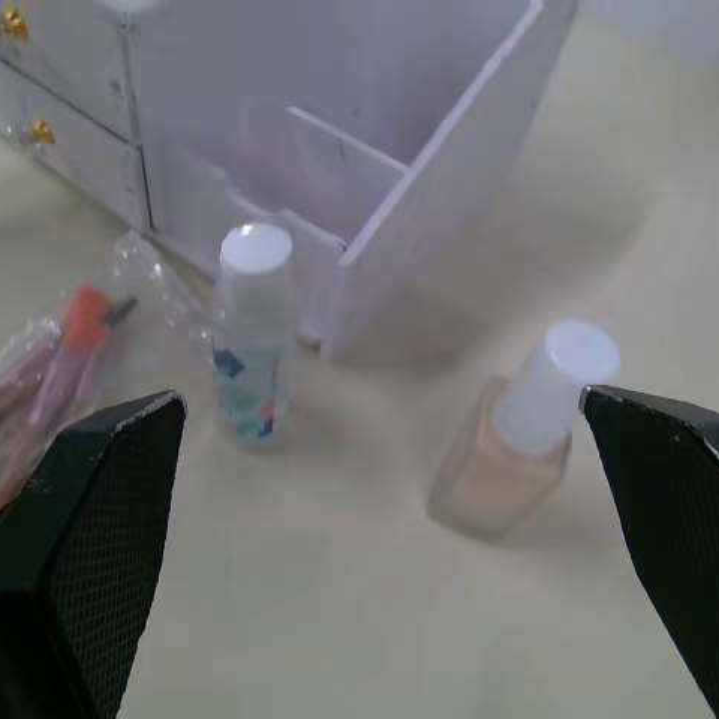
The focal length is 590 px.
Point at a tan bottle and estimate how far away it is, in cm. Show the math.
Pixel: (504, 465)
Edge pixels: (478, 403), (567, 451)
Span in the image = √((567 - 478)² + (451 - 403)²) = 101 px
True span ≈ 3.3 cm
Depth = focal length × true span / span in the image = 590 × 3.3 / 101 = 19.3 cm
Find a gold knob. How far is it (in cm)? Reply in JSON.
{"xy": [41, 134], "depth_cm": 31.2}
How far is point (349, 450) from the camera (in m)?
0.259
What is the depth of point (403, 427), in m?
0.270
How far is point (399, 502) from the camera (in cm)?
24.7
